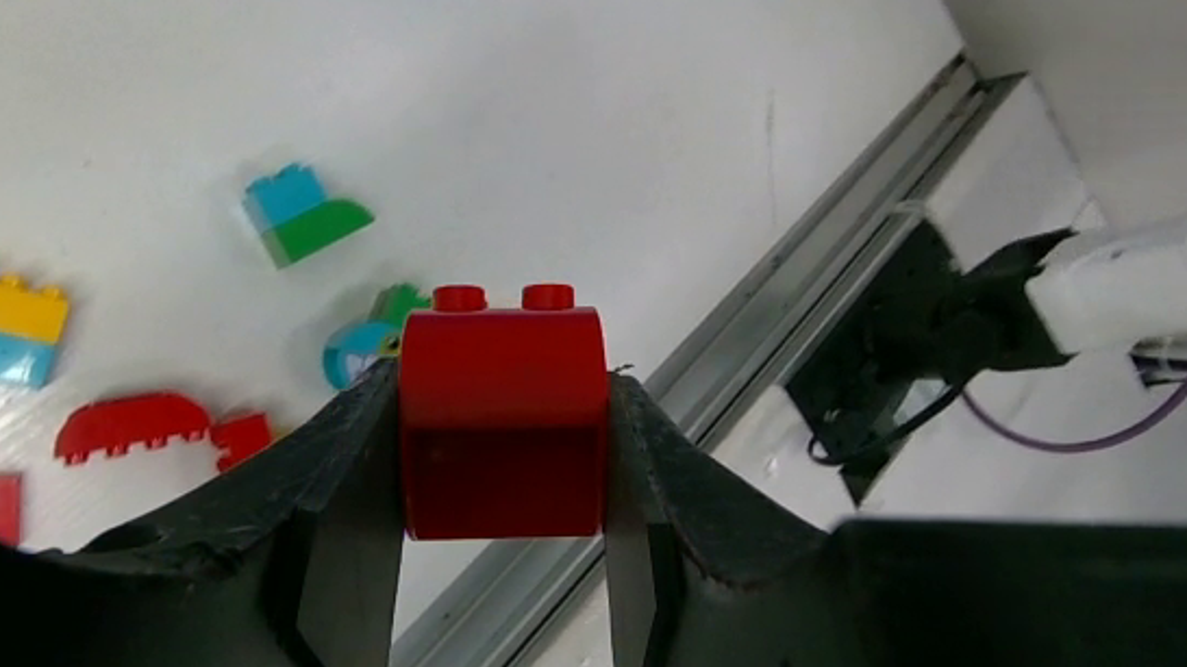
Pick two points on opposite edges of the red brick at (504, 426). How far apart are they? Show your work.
Actual span ~ 3.7 cm
Endpoints: (504, 311), (504, 537)
Span in the image = 537 - 311 = 226 px
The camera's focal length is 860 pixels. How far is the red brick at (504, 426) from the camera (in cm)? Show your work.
Depth = focal length * actual span / span in the image = 860 * 3.7 / 226 = 14.1 cm
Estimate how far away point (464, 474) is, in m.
0.135
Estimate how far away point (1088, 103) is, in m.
0.711
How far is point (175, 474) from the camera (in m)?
0.400
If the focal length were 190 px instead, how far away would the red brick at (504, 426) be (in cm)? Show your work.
Depth = focal length * actual span / span in the image = 190 * 3.7 / 226 = 3.1 cm
